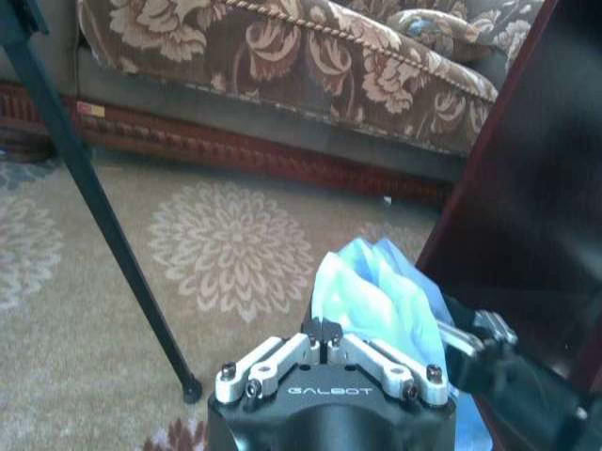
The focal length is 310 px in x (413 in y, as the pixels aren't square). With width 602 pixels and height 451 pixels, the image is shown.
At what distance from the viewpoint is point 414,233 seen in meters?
1.238

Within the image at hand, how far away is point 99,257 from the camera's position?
66.4 cm

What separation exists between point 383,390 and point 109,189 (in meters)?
0.892

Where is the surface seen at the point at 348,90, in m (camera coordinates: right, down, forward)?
(0.118, -0.286, 0.846)

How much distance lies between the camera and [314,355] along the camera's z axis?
0.165m

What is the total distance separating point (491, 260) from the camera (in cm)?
66.5

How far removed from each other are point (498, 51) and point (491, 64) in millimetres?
52

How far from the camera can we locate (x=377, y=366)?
136mm

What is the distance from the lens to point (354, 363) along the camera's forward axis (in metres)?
0.152

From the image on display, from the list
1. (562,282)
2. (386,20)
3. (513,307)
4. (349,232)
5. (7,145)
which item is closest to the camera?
(562,282)

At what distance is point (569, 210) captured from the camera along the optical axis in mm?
544

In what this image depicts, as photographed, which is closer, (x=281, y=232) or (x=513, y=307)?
(x=513, y=307)

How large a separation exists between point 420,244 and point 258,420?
118.7 cm

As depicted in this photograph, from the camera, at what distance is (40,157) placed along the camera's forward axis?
2.596 ft

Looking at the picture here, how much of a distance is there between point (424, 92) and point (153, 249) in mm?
836

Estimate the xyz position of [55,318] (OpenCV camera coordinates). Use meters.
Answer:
(-0.453, 0.123, 0.551)

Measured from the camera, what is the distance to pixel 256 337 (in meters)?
0.667

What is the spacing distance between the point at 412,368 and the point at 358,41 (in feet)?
2.661

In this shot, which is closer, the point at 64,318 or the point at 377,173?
the point at 64,318

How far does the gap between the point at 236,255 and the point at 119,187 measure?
35.1 centimetres

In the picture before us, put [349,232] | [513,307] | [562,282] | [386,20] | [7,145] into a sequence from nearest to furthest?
[562,282]
[513,307]
[7,145]
[349,232]
[386,20]

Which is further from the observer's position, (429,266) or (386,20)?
(386,20)

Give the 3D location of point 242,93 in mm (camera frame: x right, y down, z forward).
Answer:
(-157, -252, 759)
